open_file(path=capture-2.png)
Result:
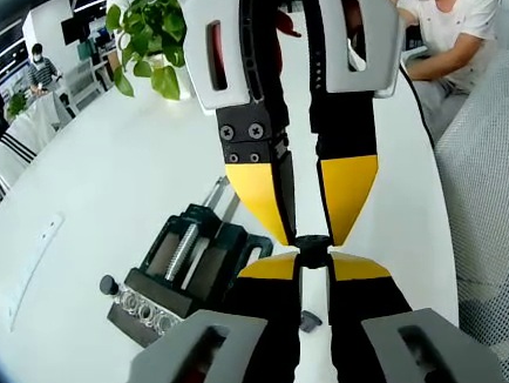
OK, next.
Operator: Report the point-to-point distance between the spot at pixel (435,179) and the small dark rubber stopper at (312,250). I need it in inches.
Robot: The direct distance between the spot at pixel (435,179) and the small dark rubber stopper at (312,250) works out to 8.5 inches.
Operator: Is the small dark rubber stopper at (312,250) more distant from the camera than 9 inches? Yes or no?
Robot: No
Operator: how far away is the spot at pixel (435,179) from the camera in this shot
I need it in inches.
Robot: The range from the camera to the spot at pixel (435,179) is 9.1 inches.
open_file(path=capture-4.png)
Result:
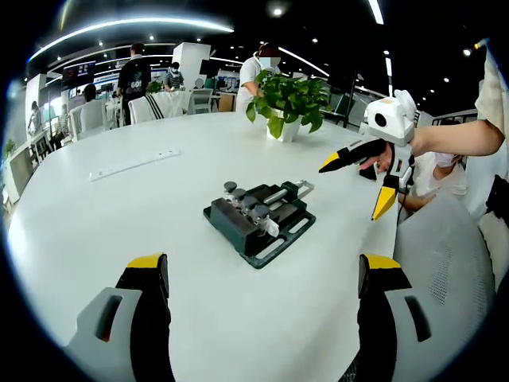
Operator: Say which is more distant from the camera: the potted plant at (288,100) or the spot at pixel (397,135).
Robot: Comparing how far the potted plant at (288,100) and the spot at pixel (397,135) are from the camera, the farther is the potted plant at (288,100).
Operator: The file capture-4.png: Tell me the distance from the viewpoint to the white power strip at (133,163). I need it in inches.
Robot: The distance from the camera to the white power strip at (133,163) is 14.7 inches.
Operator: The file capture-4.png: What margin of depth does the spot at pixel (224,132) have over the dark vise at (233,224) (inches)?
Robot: Relative to the dark vise at (233,224), the spot at pixel (224,132) is further back by 19.7 inches.
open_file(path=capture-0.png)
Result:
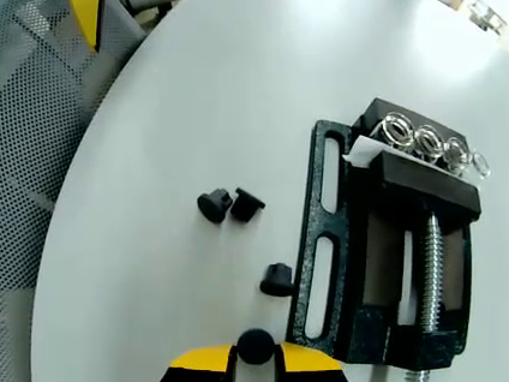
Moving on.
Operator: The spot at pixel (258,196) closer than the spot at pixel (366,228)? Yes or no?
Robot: No
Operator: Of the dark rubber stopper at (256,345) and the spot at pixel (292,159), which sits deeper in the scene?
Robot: Between the dark rubber stopper at (256,345) and the spot at pixel (292,159), the greater distance from the camera belongs to the spot at pixel (292,159).
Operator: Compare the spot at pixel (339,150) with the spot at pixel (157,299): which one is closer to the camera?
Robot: When the spot at pixel (339,150) and the spot at pixel (157,299) are compared by distance to the camera, the closer is the spot at pixel (157,299).
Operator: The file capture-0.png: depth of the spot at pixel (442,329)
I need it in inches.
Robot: The scene depth at the spot at pixel (442,329) is 3.9 inches.
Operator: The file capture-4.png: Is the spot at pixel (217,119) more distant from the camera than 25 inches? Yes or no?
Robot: Yes
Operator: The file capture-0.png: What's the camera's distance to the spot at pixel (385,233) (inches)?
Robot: The camera is separated from the spot at pixel (385,233) by 4.9 inches.
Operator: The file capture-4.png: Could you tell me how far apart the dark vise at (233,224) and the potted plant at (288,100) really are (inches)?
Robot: From the dark vise at (233,224) to the potted plant at (288,100) it is 21.6 inches.
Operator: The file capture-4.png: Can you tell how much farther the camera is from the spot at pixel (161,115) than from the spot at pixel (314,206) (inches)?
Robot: The depth of the spot at pixel (161,115) exceeds that of the spot at pixel (314,206) by 21.0 inches.
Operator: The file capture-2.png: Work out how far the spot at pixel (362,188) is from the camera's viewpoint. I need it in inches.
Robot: The spot at pixel (362,188) is at a depth of 3.3 inches.
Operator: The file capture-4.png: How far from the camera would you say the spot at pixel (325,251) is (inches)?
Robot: From where the picture was taken, the spot at pixel (325,251) is about 9.2 inches away.
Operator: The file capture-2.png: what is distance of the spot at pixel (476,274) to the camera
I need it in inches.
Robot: From the lens, the spot at pixel (476,274) is about 6.5 inches away.
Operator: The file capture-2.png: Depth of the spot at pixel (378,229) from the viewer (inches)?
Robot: The distance from the camera to the spot at pixel (378,229) is 8.6 inches.
